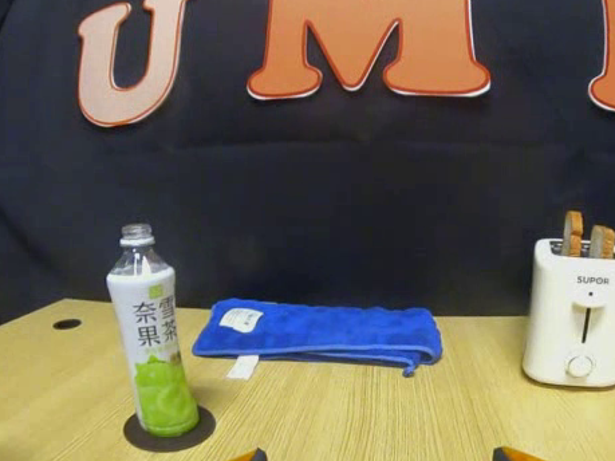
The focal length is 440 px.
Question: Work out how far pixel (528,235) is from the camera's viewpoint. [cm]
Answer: 61.8 centimeters

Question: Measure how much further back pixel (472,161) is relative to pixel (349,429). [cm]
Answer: 24.9 centimeters

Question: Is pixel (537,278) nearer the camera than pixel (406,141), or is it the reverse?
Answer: pixel (537,278)

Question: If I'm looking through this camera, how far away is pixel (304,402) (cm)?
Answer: 42.9 centimeters

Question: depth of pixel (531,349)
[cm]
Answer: 44.1 centimeters

